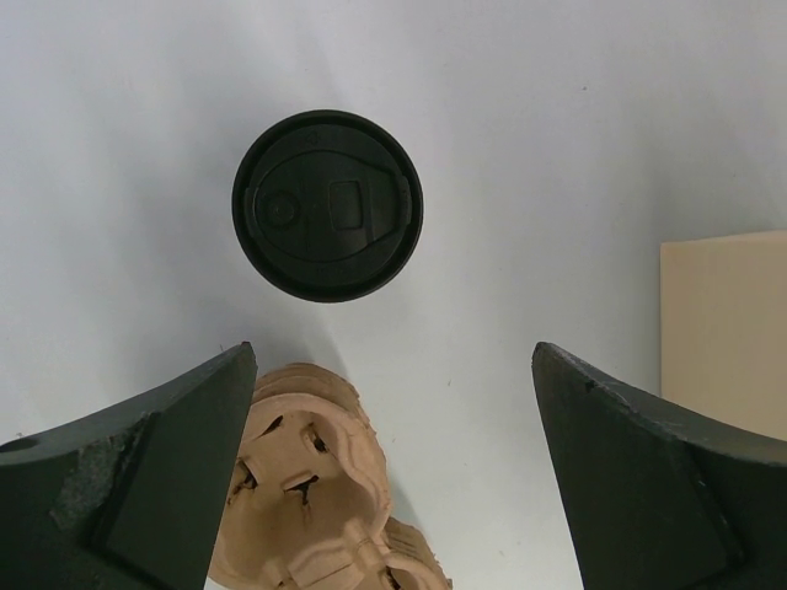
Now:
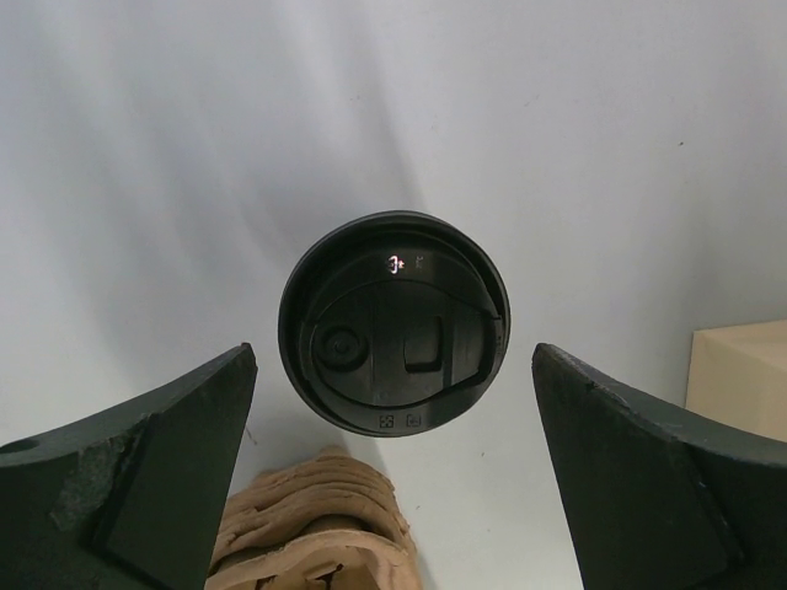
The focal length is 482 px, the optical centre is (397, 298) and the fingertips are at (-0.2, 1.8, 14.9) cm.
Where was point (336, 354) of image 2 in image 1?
[276, 216]
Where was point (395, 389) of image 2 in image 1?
[326, 244]
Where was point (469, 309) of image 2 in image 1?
[378, 172]
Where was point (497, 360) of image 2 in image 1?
[406, 213]
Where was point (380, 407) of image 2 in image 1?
[316, 261]
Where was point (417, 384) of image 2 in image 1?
[344, 240]
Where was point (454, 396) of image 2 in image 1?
[376, 250]
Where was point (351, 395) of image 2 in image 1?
[291, 251]
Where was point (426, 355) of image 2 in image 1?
[350, 216]
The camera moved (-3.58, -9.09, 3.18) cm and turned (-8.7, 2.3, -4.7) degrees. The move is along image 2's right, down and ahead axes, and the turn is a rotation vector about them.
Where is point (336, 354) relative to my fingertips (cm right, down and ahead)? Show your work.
Match in image 1: (276, 216)
Lens distortion: small
Corrected for the turn = (276, 216) rotated by (8.7, -2.3, 4.7) degrees = (260, 126)
Shift in y = 126 - 354 = -228 px
Pixels from centre = 126 - 298 = -172 px
Depth = (focal length * move down - pixels from centre * move ahead) / shift = (482 * (-9.09) - (-172) * 3.18) / (-228) = (-4381.38 - (-546.96)) / (-228) = -3834.42 / (-228) = 16.8 cm
Right of the camera = (x - centre x) * depth / focal length = (336 - 397) * 16.8 / 482 = -2.1 cm
Down from the camera = (y - centre y) * depth / focal length = (354 - 298) * 16.8 / 482 = 2.0 cm
Offset = (right, down, depth) - fingertips = (-2.1, 2.0, 16.8) - (-0.2, 1.8, 14.9) = (-1.9, 0.2, 1.9) cm
Between the fingers? maybe
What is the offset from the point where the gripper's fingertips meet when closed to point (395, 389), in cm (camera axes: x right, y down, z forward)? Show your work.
Match in image 1: (326, 244)
Lens distortion: small
Corrected for the turn = (326, 244) rotated by (8.7, -2.3, 4.7) degrees = (312, 161)
Shift in y = 161 - 389 = -228 px
Pixels from centre = 161 - 298 = -137 px
Depth = (focal length * move down - pixels from centre * move ahead) / shift = (482 * (-9.09) - (-137) * 3.18) / (-228) = (-4381.38 - (-435.66)) / (-228) = -3945.72 / (-228) = 17.3 cm
Right of the camera = (x - centre x) * depth / focal length = (395 - 397) * 17.3 / 482 = -0.1 cm
Down from the camera = (y - centre y) * depth / focal length = (389 - 298) * 17.3 / 482 = 3.3 cm
Offset = (right, down, depth) - fingertips = (-0.1, 3.3, 17.3) - (-0.2, 1.8, 14.9) = (0.1, 1.5, 2.4) cm
Between the fingers? no
